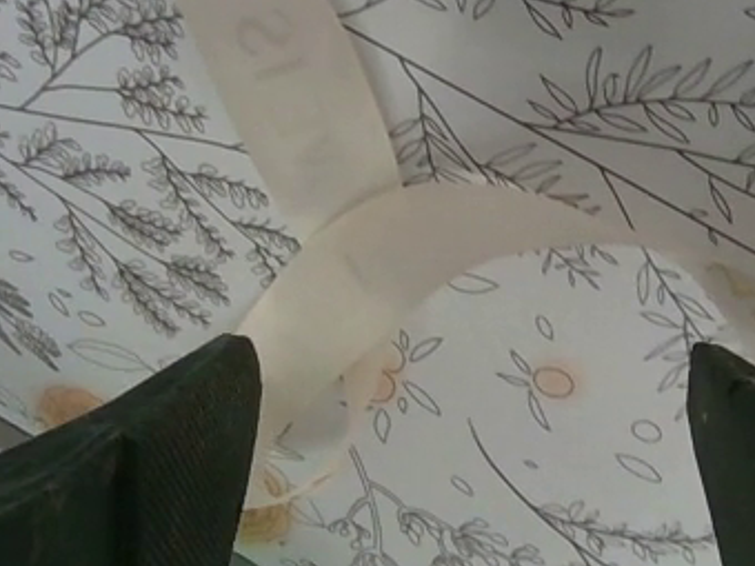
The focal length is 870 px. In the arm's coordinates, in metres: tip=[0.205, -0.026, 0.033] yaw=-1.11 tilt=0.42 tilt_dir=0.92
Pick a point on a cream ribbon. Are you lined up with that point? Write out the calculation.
Cream ribbon: at (385, 245)
Going straight down, the gripper lands at: (498, 275)
Error right in the picture ≈ -0.023 m
Error up in the picture ≈ 0.004 m
Picture right, in the arm's axes = (cos(yaw), sin(yaw)) = (cos(-1.11), sin(-1.11)) = (0.445, -0.896)
Picture up, in the arm's axes = (-sin(yaw), cos(yaw)) = (0.896, 0.445)
Move = error right × picture right + error up × picture up = -0.023 × (0.445, -0.896) + 0.004 × (0.896, 0.445) = (-0.007, 0.022) m
New position = tip + move = (0.205, -0.026) + (-0.007, 0.022) = (0.198, -0.004) m
Distance to move = √((-0.007)² + 0.022²) = 0.023 m
Lined up (within 0.02 m)? 0.023 ≥ 0.02, so no
